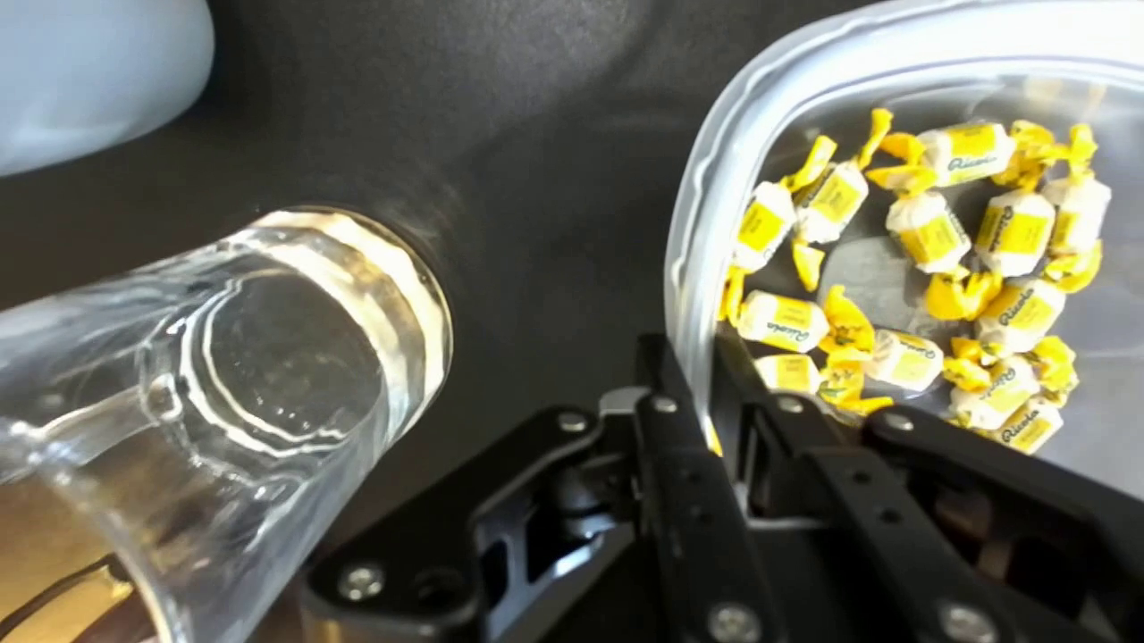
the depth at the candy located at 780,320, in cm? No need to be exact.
21 cm

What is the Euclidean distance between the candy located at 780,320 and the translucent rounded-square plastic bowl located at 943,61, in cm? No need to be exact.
8 cm

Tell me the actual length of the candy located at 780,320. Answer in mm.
28 mm

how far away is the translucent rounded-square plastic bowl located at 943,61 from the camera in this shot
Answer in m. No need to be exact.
0.17 m

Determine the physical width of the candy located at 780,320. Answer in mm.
16 mm

